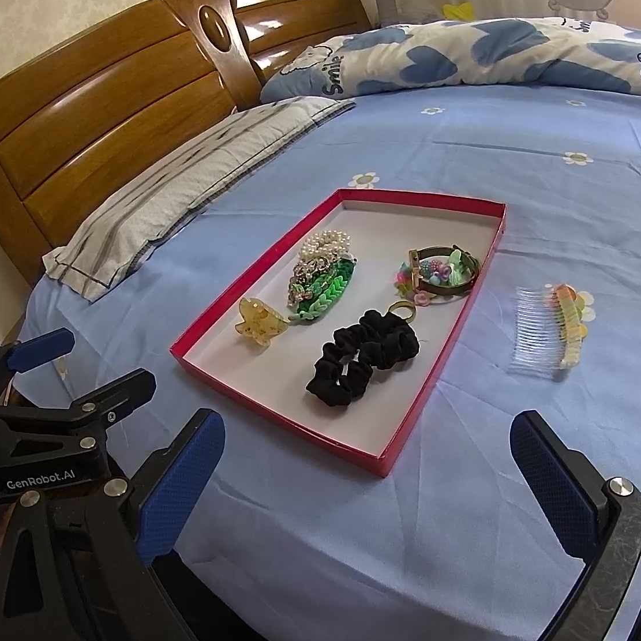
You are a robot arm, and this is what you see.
- the black scrunchie major axis length: 8.8 centimetres
